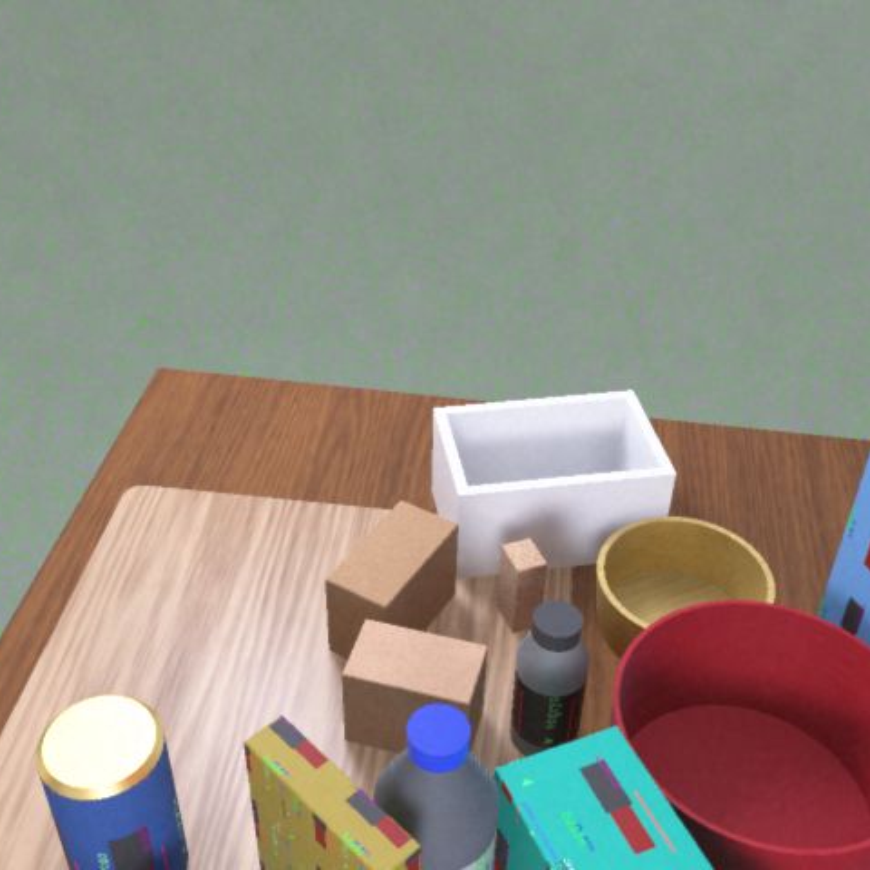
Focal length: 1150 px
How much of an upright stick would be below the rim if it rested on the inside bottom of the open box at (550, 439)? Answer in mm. Around 76 millimetres.
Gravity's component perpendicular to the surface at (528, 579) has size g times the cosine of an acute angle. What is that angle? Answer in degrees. Around 89°.
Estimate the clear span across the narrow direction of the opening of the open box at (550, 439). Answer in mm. Around 87 millimetres.
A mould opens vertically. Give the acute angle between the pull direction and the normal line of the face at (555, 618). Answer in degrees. Around 0°.
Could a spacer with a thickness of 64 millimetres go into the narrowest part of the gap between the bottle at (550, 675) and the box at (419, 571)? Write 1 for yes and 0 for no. 1
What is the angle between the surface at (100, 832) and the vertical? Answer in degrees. Around 0°.
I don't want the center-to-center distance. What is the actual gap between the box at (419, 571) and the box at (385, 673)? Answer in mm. Around 8 millimetres.
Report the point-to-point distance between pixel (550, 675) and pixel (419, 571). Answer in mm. Around 127 millimetres.
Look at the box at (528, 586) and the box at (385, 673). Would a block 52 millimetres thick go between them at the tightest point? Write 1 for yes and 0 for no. 1
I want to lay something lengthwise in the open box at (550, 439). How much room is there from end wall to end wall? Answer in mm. Around 144 millimetres.
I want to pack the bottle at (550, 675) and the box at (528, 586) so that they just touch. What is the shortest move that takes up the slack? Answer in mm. Around 65 millimetres.
